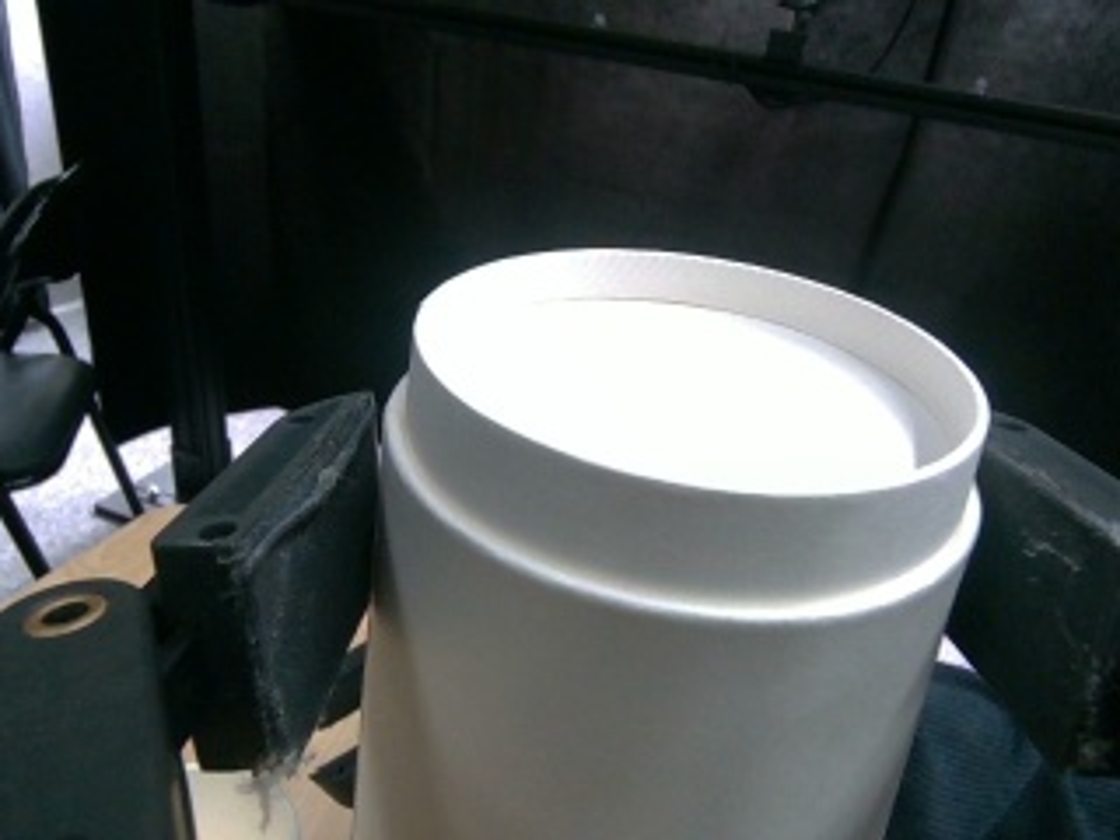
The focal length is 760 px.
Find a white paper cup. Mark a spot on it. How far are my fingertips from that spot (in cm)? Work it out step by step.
Where the fingertips would meet: at (639, 472), depth ≈ 11.4 cm
White paper cup: at (617, 376), depth ≈ 8.8 cm
Ahead = object depth - fingertip depth = 8.8 - 11.4 = -2.6 cm
Right of the fingertips ≈ -0.5 cm
Down from the fingertips ≈ -1.3 cm
Straight-line distance = sqrt(ahead^2 + right^2 + down^2) = sqrt((-2.6)^2 + (-0.5)^2 + (-1.3)^2) = 2.9 cm
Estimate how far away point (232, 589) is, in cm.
6.7
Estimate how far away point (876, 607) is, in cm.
6.8
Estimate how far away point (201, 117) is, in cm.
133.3
